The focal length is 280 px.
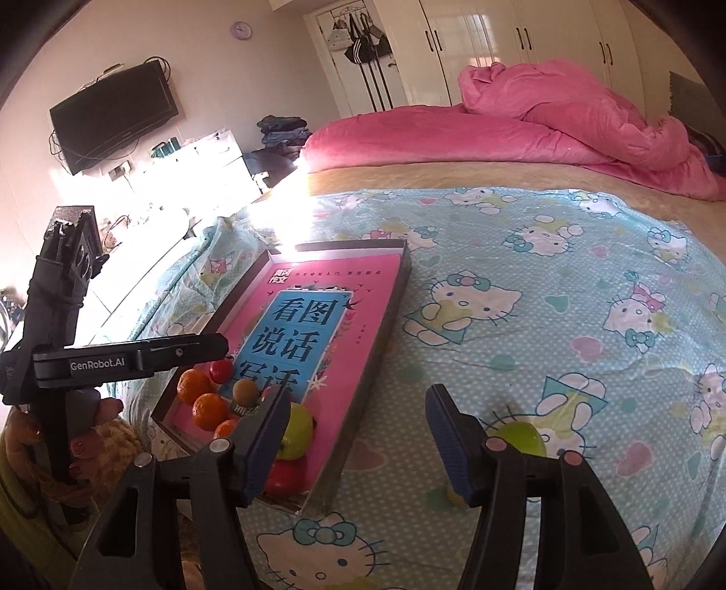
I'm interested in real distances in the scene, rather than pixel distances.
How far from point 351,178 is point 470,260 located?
1.509ft

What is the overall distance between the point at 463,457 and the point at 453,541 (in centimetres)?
13.0

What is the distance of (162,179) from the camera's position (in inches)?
40.06

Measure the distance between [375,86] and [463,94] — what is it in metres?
2.557

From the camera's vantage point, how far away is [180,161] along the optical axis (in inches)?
41.46

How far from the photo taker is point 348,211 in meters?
0.492

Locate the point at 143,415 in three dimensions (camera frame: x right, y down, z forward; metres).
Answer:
(-0.295, 0.133, 0.277)

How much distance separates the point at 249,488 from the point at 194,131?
2.082 meters

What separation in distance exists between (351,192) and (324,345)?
404mm

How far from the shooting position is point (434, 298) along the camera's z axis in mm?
293

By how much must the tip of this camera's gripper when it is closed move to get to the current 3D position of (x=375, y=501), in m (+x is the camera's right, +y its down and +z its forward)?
(0.011, 0.097, 0.043)

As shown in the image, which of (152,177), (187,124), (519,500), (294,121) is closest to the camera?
(519,500)

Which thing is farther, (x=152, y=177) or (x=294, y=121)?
(x=294, y=121)

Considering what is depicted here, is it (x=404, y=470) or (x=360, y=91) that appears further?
(x=360, y=91)

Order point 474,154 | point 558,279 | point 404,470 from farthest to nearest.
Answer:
point 474,154 → point 558,279 → point 404,470

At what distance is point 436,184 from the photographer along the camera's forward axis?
491 millimetres

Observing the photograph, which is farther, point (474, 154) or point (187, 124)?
point (187, 124)

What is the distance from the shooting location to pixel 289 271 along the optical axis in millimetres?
393

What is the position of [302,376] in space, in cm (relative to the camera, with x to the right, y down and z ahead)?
(-5.5, 5.6, 26.1)

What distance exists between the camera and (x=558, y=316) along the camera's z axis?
0.753ft

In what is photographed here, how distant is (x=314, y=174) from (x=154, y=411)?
0.794 metres

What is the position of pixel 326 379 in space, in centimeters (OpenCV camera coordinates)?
(-3.1, 5.7, 25.2)

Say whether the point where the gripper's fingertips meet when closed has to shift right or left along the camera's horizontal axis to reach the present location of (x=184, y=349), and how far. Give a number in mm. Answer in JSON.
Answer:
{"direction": "left", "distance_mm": 106}

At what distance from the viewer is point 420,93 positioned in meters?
1.908

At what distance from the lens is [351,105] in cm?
264.0

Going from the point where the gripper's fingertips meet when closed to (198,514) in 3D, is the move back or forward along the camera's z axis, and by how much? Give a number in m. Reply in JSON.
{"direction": "back", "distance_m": 0.083}

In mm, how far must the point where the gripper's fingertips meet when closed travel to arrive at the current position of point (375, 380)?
117
